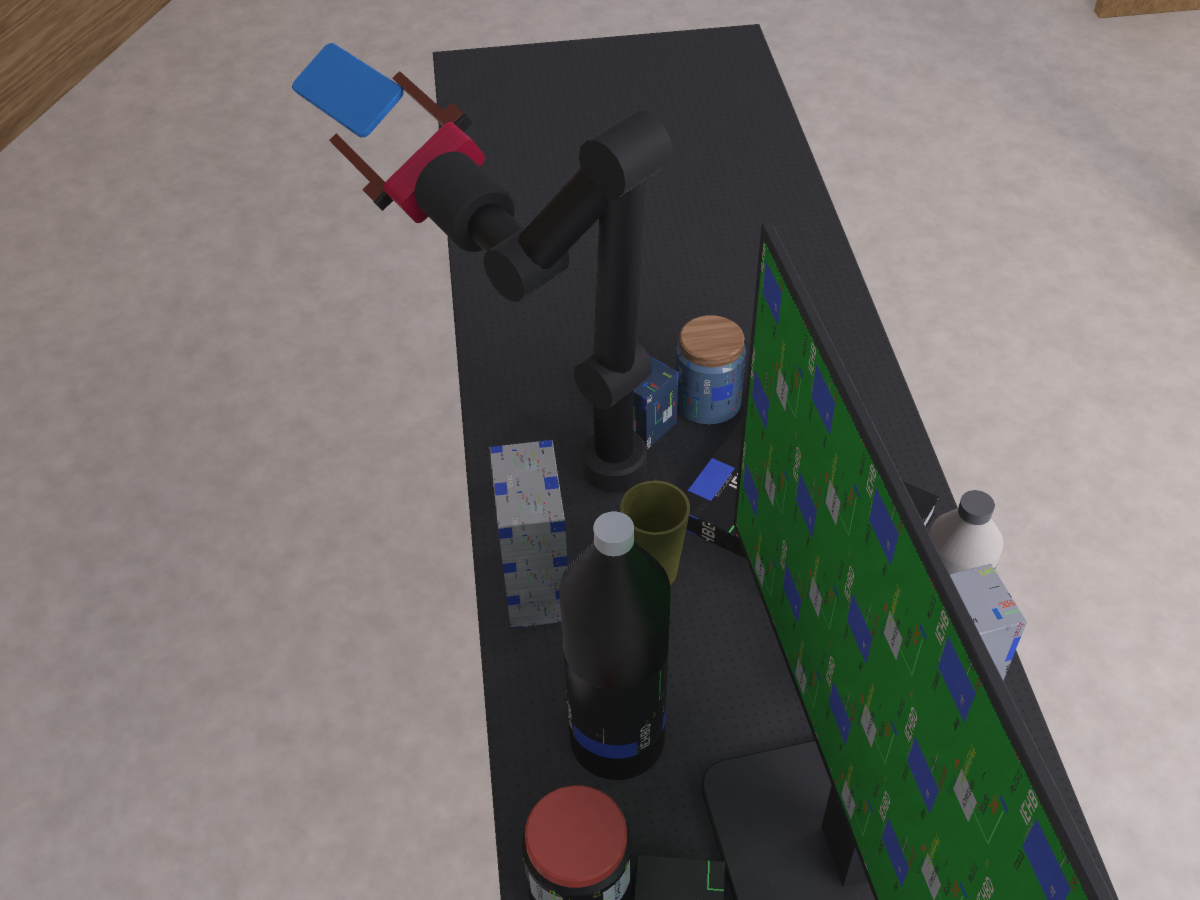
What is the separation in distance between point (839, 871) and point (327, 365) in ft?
6.540

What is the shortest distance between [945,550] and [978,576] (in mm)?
68

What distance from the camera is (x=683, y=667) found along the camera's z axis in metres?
1.230

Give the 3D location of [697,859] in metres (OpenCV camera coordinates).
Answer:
(0.082, 0.344, 1.073)

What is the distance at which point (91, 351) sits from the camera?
9.389ft

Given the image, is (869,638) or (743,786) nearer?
(869,638)

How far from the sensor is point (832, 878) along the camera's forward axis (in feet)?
3.536

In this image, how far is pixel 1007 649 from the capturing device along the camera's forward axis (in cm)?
109.6

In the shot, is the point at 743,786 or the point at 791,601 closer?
the point at 791,601

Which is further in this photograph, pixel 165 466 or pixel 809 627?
pixel 165 466

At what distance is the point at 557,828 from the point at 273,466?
175.5 cm

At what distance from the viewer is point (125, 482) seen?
102.40 inches

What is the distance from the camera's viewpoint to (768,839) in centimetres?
110.2

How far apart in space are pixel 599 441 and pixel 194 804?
119.3cm

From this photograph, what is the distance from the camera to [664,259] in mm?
1635

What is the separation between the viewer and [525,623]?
1.260m

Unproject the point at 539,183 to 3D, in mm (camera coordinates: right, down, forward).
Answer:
(-83, -364, 1747)
